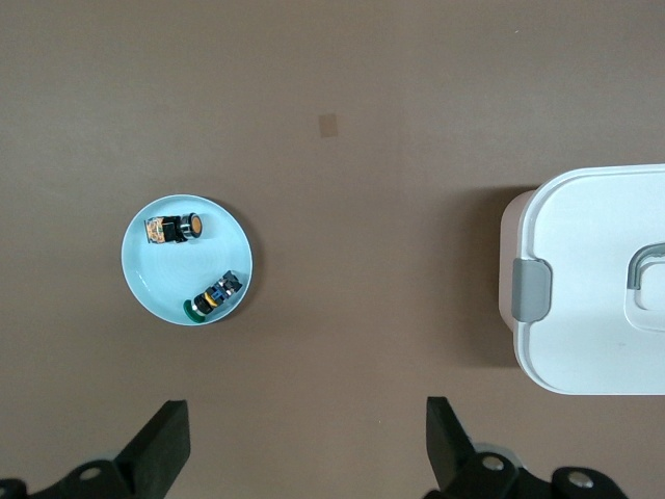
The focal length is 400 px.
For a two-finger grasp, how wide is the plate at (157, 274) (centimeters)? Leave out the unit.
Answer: 18.8
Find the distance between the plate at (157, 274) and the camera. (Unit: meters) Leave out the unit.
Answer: 0.577
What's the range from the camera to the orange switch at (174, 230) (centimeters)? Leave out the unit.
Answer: 53.5
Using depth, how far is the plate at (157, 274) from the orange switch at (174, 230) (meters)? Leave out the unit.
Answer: 0.085
